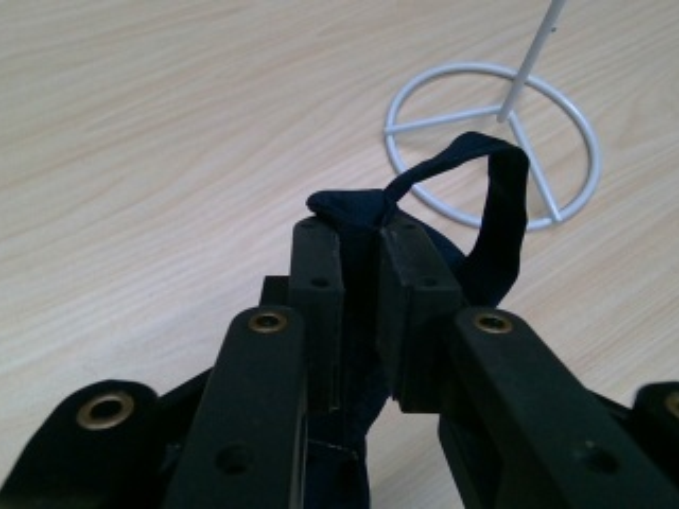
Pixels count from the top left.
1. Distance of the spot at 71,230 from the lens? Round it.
26 centimeters
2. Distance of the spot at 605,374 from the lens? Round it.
24 centimeters
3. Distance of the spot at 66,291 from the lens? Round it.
24 centimeters
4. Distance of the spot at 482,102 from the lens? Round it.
32 centimeters
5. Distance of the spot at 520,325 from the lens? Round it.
8 centimeters
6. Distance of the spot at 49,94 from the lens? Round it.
30 centimeters
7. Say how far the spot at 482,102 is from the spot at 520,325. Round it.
28 centimeters
